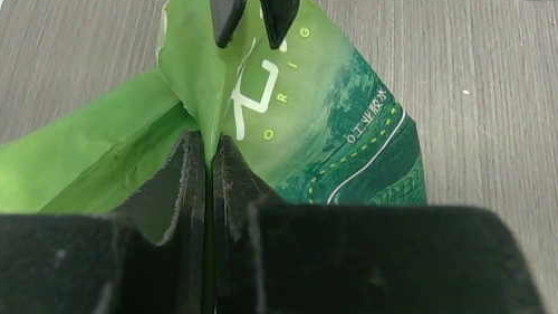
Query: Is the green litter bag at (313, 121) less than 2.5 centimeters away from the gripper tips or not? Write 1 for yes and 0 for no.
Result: 0
